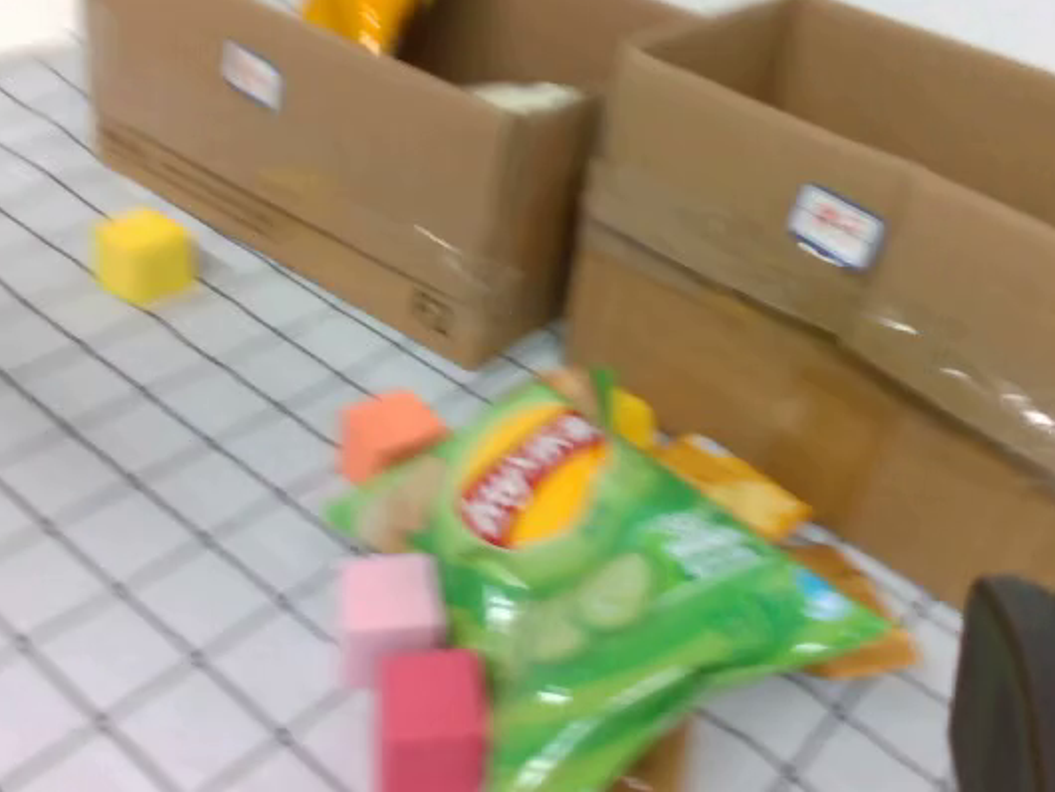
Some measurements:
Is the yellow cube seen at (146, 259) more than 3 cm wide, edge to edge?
Yes
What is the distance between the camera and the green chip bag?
41.5 cm
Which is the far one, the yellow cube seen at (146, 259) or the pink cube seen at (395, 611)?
The yellow cube
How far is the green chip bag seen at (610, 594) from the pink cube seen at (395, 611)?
8.5 cm
